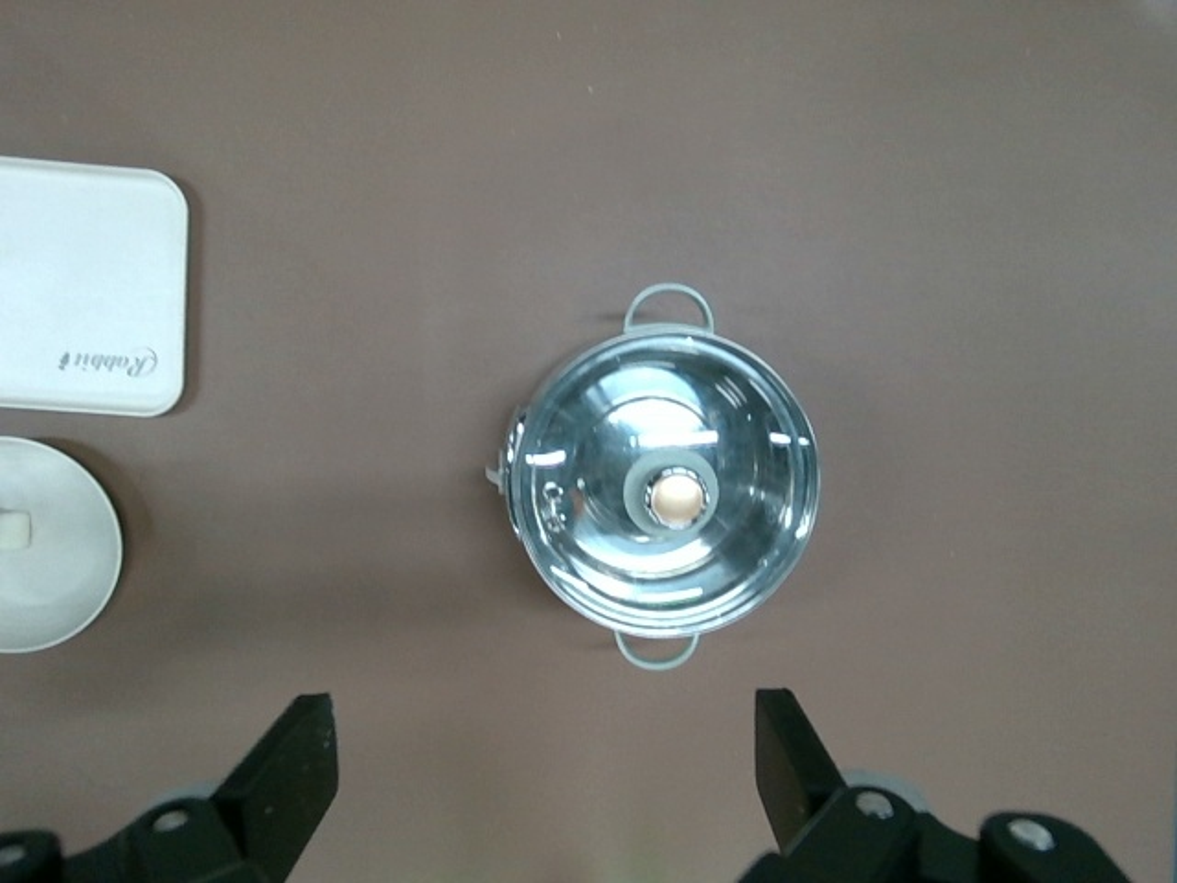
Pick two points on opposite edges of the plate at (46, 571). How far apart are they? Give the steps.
Actual size ≈ 17.6 cm
Edge pixels: (61, 451), (61, 642)
Size in the image = 642 - 451 = 191 px
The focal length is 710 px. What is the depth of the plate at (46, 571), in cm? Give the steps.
Depth = focal length × actual size / size in the image = 710 × 17.6 / 191 = 65.4 cm
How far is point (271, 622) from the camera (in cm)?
67.8
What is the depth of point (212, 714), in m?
0.683
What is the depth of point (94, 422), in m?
0.655
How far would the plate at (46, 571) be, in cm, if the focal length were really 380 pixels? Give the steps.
Depth = focal length × actual size / size in the image = 380 × 17.6 / 191 = 35.0 cm
